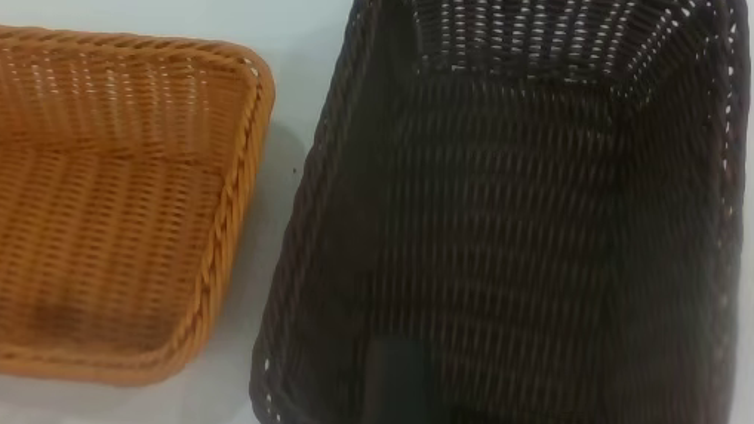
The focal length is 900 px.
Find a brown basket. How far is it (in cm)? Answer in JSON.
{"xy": [59, 211], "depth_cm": 57.2}
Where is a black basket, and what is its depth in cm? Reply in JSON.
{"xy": [517, 211], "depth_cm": 51.8}
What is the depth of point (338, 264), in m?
0.47
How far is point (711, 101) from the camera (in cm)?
45.3
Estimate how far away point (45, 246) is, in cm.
56.0
